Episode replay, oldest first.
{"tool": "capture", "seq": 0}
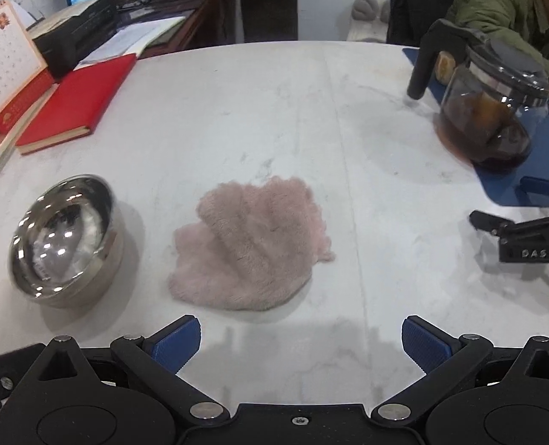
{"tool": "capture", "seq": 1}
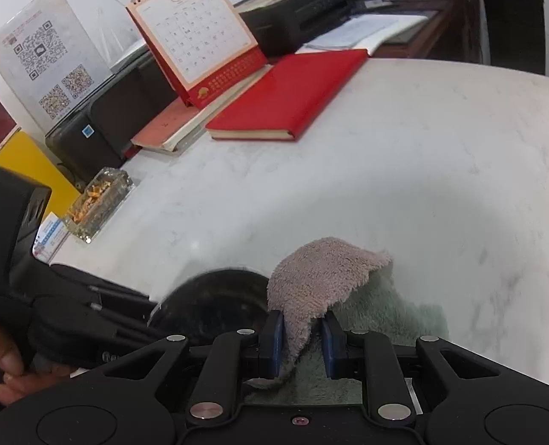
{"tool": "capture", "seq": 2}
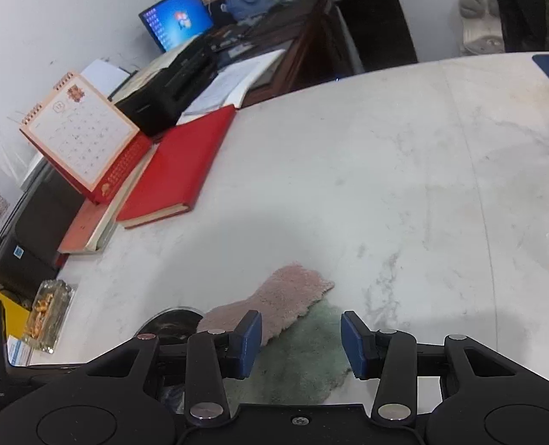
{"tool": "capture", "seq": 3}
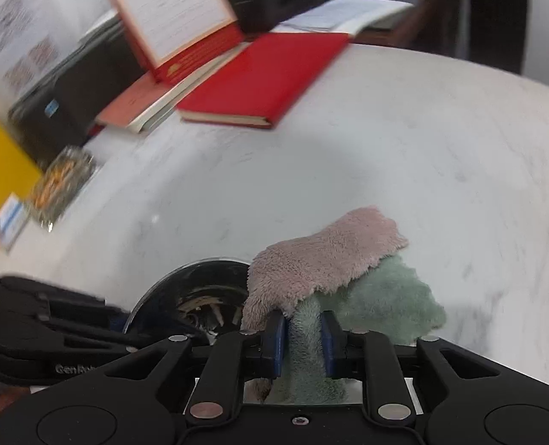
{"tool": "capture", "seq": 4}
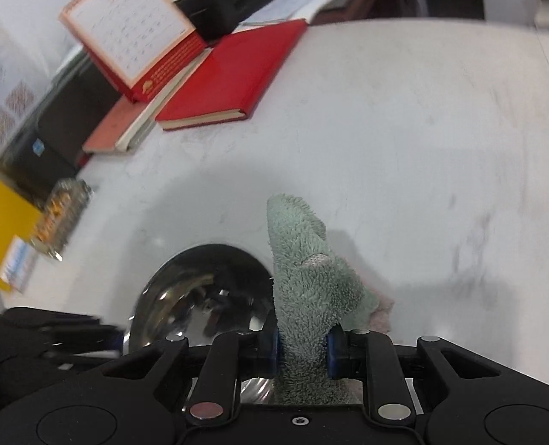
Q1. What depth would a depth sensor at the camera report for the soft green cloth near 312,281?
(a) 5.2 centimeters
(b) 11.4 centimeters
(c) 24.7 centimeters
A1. b

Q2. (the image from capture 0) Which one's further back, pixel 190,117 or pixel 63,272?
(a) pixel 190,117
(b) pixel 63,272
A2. a

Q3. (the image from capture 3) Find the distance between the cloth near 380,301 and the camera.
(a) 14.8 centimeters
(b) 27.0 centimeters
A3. a

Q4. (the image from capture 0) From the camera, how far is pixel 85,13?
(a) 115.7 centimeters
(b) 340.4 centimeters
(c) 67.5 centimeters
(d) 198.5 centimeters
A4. c

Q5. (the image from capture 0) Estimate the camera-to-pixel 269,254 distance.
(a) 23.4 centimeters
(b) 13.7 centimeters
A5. a

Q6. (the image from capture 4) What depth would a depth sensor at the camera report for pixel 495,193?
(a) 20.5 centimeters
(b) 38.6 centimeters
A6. a

